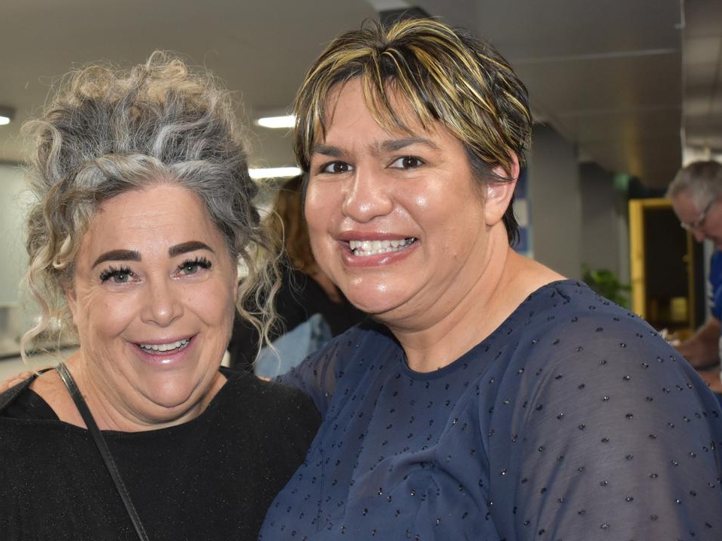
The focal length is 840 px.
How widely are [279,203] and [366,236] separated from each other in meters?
2.04

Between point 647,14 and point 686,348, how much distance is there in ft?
5.80

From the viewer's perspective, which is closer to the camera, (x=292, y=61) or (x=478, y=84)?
(x=478, y=84)

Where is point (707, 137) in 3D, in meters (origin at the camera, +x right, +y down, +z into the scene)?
(4.73, -1.82, 11.78)

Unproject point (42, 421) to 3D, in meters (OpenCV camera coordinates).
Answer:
(-0.55, 0.26, 1.43)

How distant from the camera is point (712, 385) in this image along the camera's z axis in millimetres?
3517

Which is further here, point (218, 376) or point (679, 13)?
point (679, 13)

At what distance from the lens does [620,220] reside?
1767 cm

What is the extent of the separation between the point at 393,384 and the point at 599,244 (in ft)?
51.2

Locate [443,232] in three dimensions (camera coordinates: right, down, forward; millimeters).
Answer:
(126, -58, 1299)

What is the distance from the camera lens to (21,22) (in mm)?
4658

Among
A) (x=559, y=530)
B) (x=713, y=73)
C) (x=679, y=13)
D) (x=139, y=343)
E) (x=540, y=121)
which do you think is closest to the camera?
(x=559, y=530)

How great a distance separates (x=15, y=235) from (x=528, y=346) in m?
1.22

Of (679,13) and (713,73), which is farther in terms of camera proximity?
(713,73)

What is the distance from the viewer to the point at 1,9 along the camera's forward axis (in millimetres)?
4392

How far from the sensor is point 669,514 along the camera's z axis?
3.05 feet

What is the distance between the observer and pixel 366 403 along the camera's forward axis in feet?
4.94

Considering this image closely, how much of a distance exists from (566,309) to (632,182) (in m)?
20.2

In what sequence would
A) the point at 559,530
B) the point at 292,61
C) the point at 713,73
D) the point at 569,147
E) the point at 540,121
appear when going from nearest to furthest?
the point at 559,530 → the point at 292,61 → the point at 713,73 → the point at 540,121 → the point at 569,147

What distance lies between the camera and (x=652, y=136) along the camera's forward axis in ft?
34.4

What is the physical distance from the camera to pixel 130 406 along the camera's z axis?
5.01 feet

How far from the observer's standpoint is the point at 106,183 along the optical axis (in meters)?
1.46

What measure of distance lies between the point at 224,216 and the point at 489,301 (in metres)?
0.54
